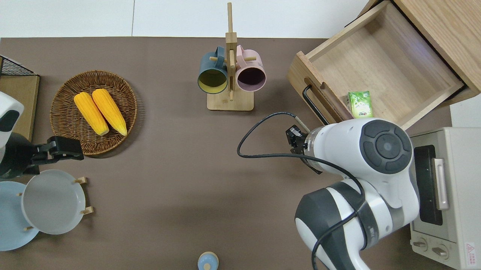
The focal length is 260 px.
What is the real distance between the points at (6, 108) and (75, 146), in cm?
14.2
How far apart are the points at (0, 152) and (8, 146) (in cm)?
2.3
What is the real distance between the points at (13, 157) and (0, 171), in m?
0.024
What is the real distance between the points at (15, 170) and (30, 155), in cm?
2.7
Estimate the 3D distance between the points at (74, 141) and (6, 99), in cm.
13.7
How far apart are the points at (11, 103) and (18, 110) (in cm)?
1.3
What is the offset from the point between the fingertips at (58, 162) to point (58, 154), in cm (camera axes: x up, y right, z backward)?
2.0, 4.1, 5.9
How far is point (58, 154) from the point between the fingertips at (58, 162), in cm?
7.6
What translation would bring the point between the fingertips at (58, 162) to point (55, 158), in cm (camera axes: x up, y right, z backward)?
1.3, 3.9, 6.6
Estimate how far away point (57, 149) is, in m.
0.426
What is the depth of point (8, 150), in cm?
36.5
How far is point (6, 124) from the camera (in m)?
0.345
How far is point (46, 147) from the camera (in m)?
0.425
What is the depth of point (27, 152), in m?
0.398
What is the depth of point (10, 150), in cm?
36.9
